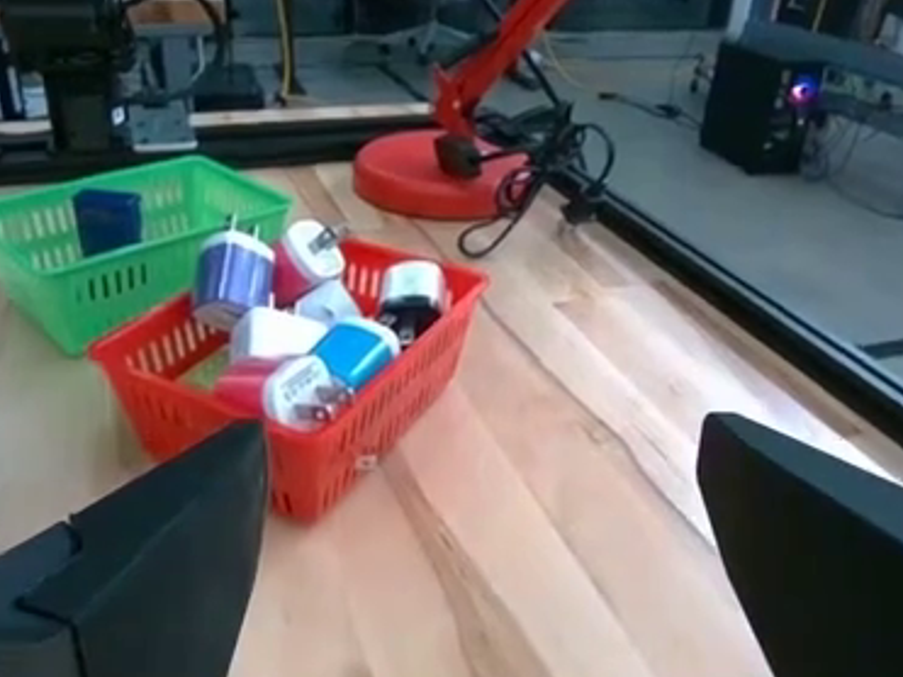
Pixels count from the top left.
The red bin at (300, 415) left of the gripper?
yes
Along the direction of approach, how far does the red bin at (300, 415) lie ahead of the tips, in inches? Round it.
6in
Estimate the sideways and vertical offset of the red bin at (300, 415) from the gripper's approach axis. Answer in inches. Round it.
left 2in, then down 3in
